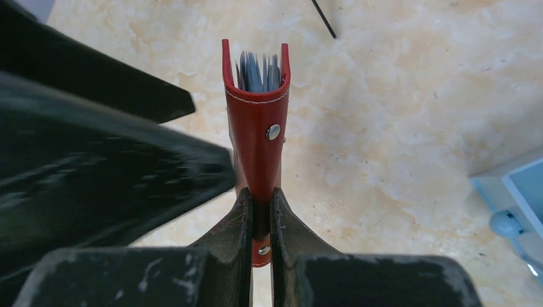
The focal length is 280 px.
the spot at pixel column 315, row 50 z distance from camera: 29.2 centimetres
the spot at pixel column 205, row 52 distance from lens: 34.4 centimetres
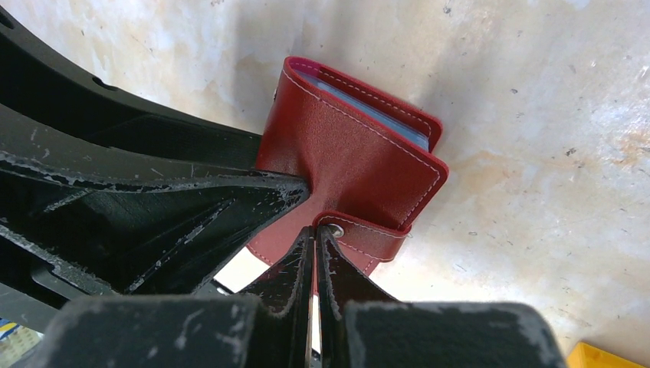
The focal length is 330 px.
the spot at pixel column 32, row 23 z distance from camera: 24.1 centimetres
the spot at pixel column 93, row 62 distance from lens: 22.5 centimetres
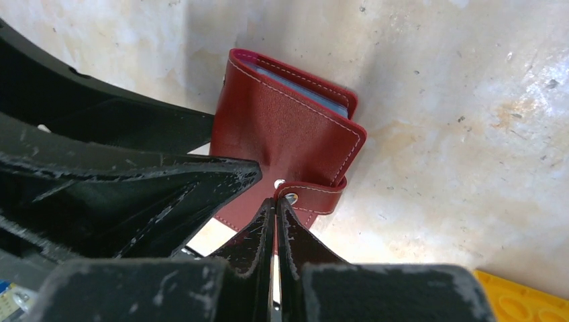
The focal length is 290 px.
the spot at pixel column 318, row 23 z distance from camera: 13.5 centimetres
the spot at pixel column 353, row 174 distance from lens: 16.2 centimetres
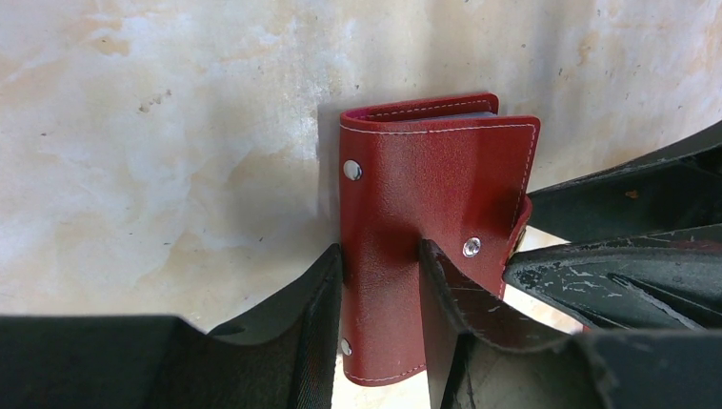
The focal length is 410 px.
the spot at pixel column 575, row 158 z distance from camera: 20.6 centimetres
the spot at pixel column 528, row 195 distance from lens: 17.4 centimetres
